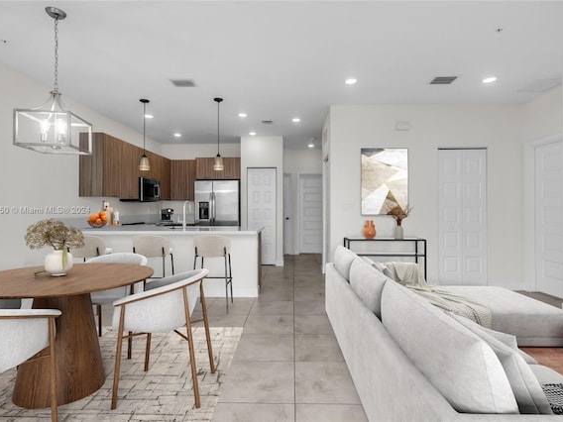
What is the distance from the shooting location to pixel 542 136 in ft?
14.8

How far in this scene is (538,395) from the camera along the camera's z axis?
3.35 feet

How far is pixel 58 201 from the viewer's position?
428 cm

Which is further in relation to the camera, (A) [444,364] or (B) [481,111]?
(B) [481,111]

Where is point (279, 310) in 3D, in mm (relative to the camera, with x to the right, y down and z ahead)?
(-30, 1197, 3805)

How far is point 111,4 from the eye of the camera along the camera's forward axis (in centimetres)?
240

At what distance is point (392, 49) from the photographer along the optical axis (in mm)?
3125

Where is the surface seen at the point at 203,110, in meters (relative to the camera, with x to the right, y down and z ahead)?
(-1.24, -1.61, 5.06)

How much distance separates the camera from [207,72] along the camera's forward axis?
366 cm

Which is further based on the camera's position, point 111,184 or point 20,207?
point 111,184

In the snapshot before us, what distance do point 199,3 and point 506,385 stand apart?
2887 millimetres

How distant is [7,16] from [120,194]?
9.82 feet

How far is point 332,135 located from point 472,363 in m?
4.31

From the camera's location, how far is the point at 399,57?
10.9ft

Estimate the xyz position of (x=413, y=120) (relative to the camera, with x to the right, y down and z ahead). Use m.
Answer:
(2.07, -1.42, 4.96)

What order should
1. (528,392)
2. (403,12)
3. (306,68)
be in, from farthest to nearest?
1. (306,68)
2. (403,12)
3. (528,392)

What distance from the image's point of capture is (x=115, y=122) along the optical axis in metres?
5.67

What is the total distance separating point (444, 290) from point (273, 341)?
1.69m

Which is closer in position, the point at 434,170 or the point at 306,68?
the point at 306,68

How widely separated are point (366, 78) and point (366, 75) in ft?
0.31

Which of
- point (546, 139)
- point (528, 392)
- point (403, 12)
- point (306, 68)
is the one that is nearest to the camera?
point (528, 392)

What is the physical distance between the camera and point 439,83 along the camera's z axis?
4.05 metres

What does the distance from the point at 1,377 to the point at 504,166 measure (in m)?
6.37
